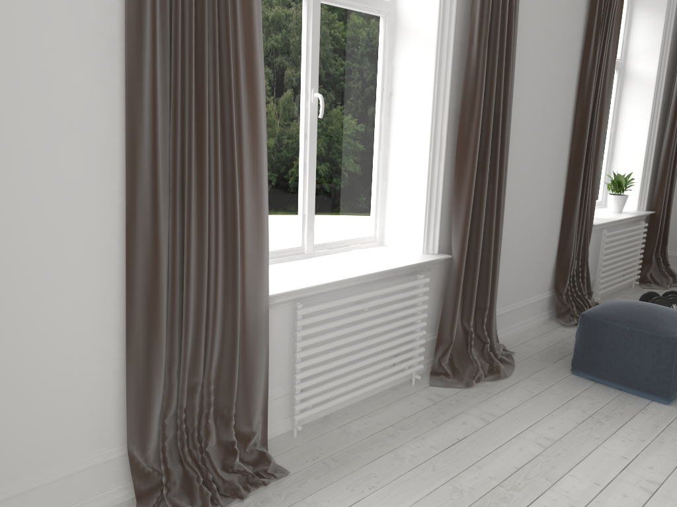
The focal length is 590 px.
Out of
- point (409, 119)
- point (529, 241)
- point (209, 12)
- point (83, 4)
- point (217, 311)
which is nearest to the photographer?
point (83, 4)

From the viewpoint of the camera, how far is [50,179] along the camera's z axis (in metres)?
1.75

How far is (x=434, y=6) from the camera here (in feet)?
9.57

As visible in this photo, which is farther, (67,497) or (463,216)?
(463,216)

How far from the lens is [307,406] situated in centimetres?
255

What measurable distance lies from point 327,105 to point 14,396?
189 cm

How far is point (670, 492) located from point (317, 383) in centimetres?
148

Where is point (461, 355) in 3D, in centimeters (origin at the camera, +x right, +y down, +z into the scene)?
(68, 57, 325)

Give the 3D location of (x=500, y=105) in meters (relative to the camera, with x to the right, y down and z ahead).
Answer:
(0.85, -0.78, 3.09)

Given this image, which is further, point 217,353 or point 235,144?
point 217,353

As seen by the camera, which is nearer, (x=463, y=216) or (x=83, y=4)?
(x=83, y=4)

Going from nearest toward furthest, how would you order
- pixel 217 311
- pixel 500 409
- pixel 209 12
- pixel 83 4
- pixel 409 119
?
1. pixel 83 4
2. pixel 209 12
3. pixel 217 311
4. pixel 500 409
5. pixel 409 119

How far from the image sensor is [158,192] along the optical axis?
1.86 metres

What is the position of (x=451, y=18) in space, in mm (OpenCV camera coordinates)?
(567, -1178, 2931)

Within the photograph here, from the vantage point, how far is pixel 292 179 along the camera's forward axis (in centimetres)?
286

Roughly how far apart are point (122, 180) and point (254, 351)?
0.78m

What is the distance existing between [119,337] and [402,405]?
147cm

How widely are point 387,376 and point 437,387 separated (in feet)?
0.91

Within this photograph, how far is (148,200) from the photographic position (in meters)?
1.87

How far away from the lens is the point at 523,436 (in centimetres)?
265

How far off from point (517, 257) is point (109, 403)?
8.96ft

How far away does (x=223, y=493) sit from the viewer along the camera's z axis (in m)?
2.11

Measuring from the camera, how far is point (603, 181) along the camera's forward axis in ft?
17.9
